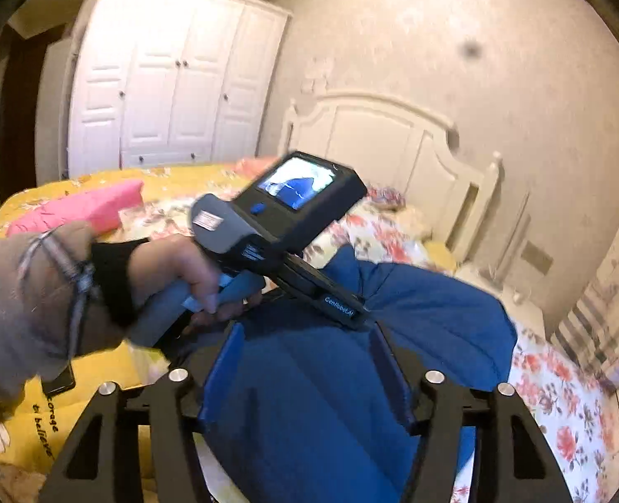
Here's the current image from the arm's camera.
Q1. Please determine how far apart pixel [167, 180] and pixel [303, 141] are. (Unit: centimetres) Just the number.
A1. 101.4

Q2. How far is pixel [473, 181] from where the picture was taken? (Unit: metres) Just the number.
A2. 1.027

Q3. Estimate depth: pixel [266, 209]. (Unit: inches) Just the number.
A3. 8.1

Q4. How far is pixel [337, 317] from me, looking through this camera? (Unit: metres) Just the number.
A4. 0.222

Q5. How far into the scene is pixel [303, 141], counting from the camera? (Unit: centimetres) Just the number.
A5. 178.7

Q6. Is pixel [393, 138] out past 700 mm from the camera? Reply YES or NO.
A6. YES

